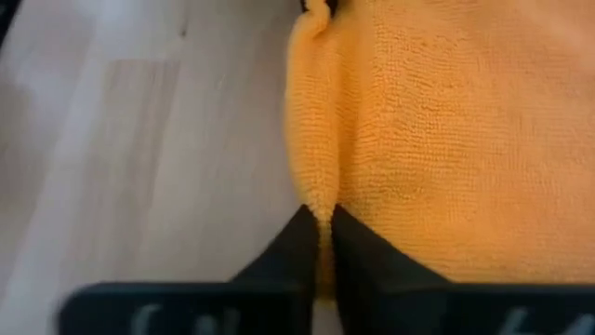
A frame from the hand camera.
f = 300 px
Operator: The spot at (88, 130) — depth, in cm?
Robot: 12.4 centimeters
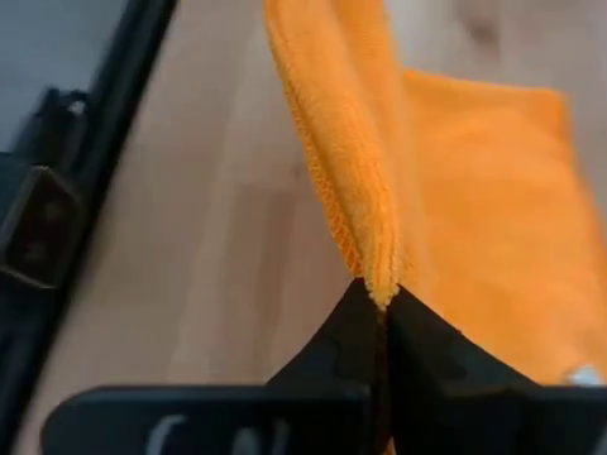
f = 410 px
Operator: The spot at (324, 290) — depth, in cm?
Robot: 23.2 centimeters
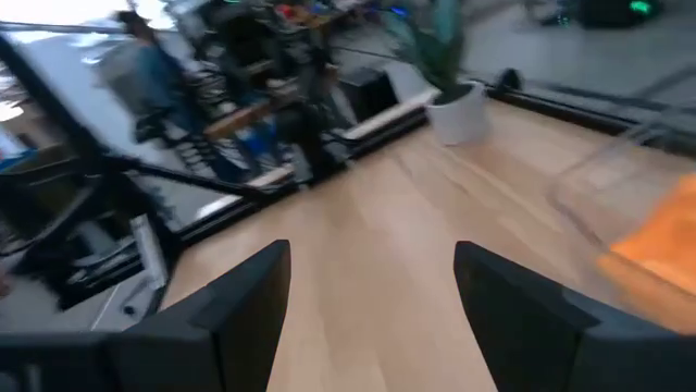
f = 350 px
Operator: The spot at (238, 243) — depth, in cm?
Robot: 67.2 centimeters
